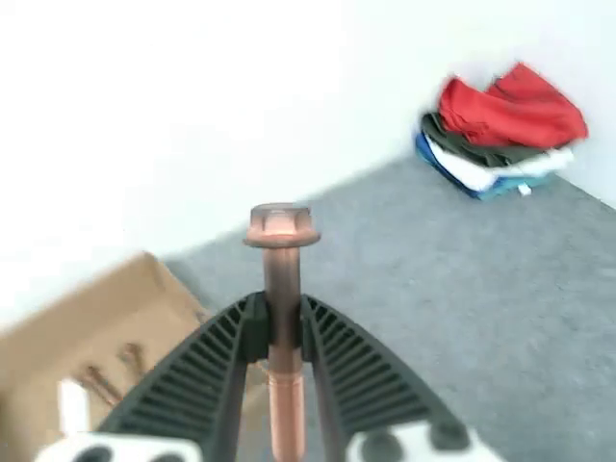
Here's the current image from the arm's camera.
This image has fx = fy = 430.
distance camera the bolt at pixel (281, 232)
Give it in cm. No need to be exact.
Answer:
12 cm
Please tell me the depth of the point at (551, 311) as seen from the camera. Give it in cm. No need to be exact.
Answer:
47 cm
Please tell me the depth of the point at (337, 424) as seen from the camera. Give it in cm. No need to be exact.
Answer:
8 cm
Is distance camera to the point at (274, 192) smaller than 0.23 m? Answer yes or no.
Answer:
No
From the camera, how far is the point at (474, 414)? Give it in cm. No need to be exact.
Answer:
39 cm
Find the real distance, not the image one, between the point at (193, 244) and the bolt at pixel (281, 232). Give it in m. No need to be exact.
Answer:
0.42 m
